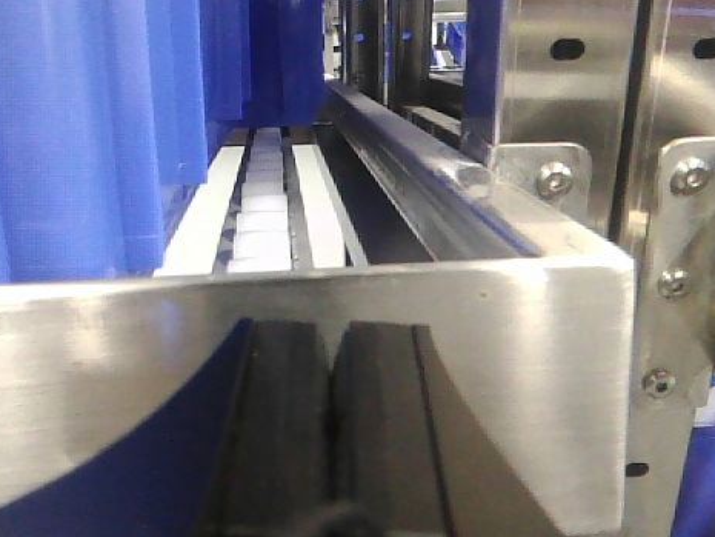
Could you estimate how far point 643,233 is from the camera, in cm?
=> 31.5 centimeters
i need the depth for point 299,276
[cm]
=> 16.2 centimeters
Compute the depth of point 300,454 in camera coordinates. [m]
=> 0.081 meters
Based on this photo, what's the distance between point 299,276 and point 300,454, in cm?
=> 8.3 centimeters
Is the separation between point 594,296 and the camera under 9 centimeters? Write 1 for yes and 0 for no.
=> 0
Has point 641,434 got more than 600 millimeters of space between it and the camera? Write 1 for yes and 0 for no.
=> 0
